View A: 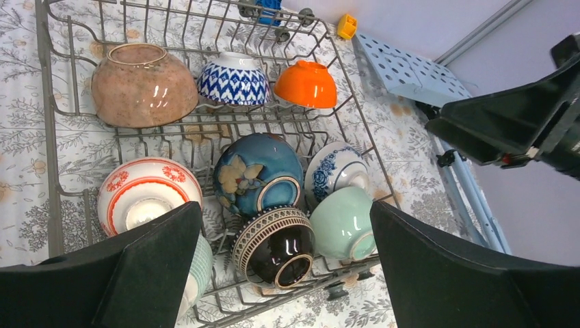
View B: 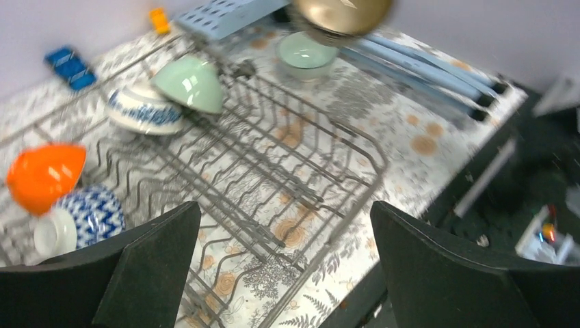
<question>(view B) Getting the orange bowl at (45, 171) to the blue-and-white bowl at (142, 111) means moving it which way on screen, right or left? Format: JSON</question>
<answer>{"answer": "right"}</answer>
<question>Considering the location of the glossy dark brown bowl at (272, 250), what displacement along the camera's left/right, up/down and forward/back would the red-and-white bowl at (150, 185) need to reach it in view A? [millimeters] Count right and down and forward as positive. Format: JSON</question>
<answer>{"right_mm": 124, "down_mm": 75, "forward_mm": 28}</answer>
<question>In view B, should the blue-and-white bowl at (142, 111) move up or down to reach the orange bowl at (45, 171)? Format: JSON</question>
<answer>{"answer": "down"}</answer>
